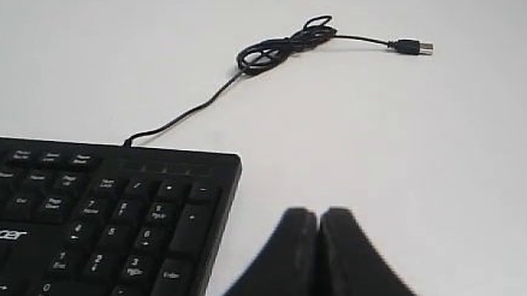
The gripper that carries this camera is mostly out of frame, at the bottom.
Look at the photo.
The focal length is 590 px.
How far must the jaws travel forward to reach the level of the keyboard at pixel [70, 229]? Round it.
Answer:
7 in.
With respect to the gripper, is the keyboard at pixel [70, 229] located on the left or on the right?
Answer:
Left.
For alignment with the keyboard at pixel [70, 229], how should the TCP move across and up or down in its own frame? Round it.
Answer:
5 in left, then 4 in down.
